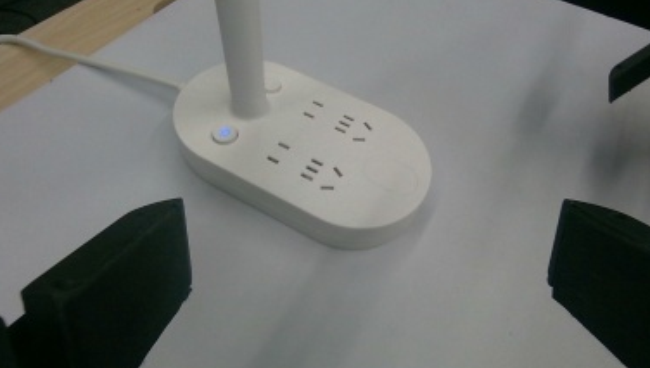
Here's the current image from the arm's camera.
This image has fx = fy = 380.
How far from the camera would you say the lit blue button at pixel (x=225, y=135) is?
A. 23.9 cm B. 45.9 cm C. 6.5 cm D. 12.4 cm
A
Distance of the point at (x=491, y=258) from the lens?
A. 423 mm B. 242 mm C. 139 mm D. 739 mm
B
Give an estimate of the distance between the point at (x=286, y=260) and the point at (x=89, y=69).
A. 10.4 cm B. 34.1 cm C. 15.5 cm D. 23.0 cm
D
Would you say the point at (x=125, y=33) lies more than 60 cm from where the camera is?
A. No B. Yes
A
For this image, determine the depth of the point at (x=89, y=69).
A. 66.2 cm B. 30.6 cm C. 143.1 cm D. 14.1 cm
B
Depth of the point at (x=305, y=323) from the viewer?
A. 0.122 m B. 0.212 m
B
